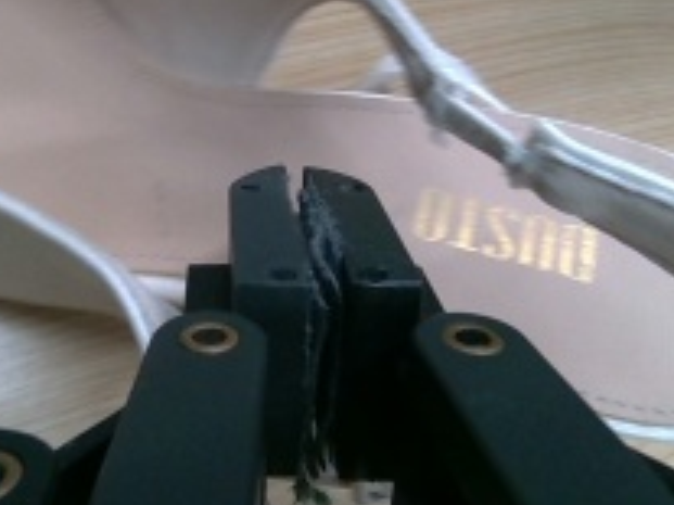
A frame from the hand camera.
**Question:** Depth comparison between the spot at [284, 327] and the spot at [379, 174]: which is farther?
**Answer:** The spot at [379, 174]

**Question:** From where this photo was taken, how far away is the spot at [350, 200]?
**Answer:** 100 mm

**Question:** Of the spot at [636, 53] and the spot at [66, 63], which one is farther from the camera?
**Answer:** The spot at [636, 53]

**Question:** Compared to the spot at [236, 425], how much farther from the lens is the spot at [40, 268]?
**Answer:** 57 mm

**Question:** how far apart the spot at [40, 268] and the spot at [66, 63]
**Answer:** 58 mm

